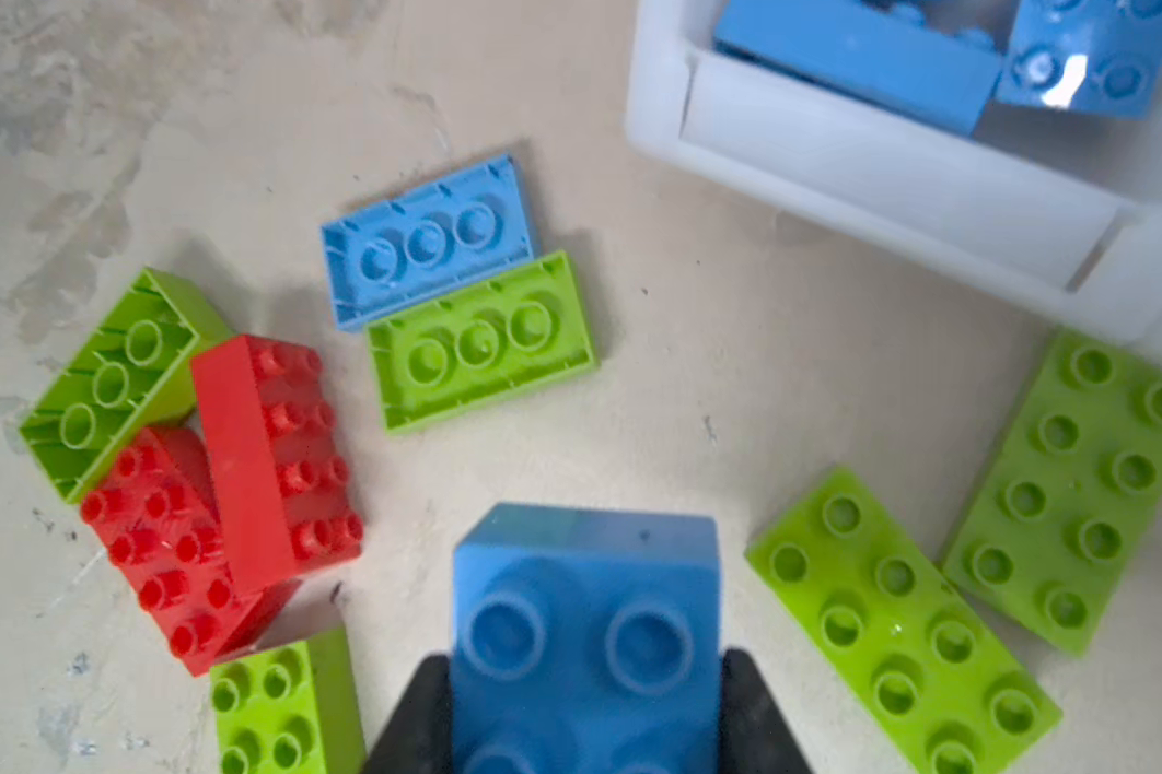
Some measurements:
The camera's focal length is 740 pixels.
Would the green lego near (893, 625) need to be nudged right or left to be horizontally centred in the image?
left
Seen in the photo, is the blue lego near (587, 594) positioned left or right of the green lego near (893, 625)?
left
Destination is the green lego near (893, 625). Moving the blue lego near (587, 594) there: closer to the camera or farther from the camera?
farther
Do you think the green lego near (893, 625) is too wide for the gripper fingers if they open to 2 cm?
yes
